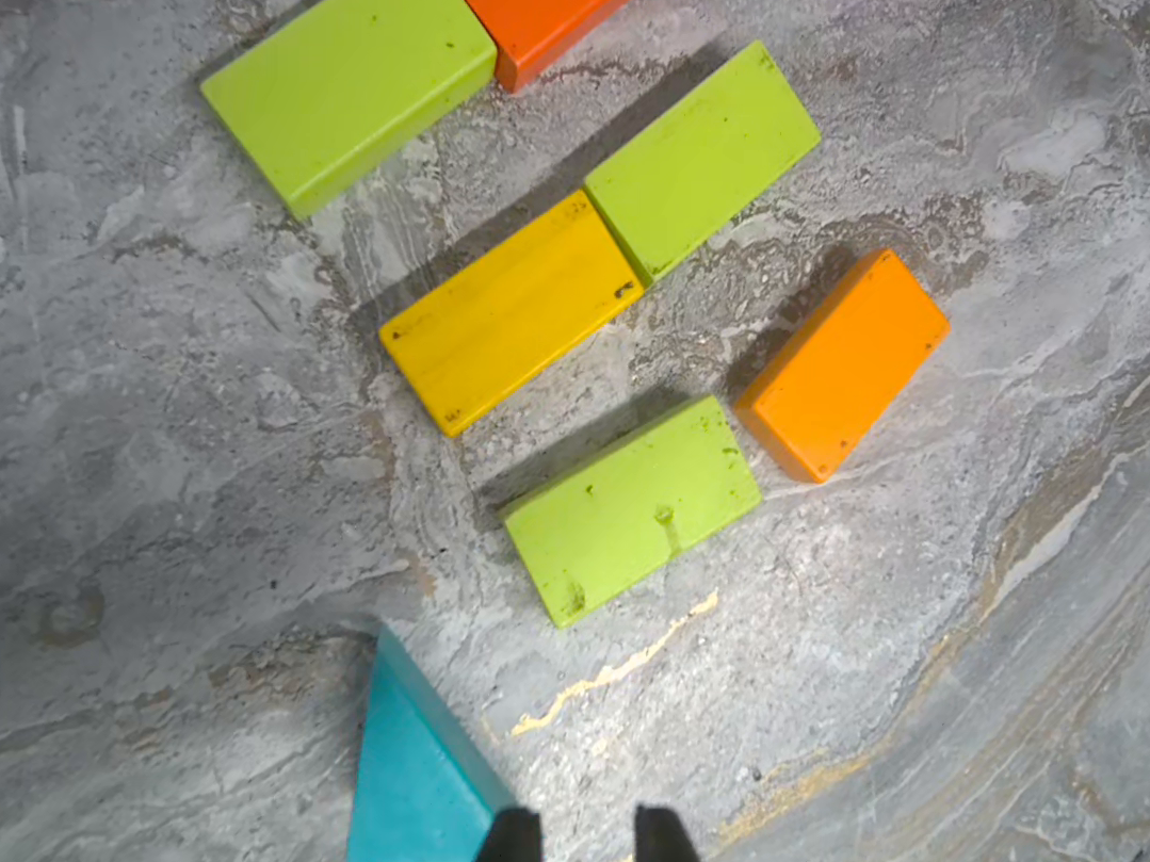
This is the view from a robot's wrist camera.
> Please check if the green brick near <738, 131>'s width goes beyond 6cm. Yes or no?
No.
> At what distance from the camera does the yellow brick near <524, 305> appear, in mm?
Around 170mm.
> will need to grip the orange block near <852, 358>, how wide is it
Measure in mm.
31mm wide.
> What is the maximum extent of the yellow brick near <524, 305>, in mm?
Estimated 58mm.
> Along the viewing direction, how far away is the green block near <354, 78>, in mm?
The depth is 162mm.
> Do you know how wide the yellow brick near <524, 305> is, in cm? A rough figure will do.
About 3cm.
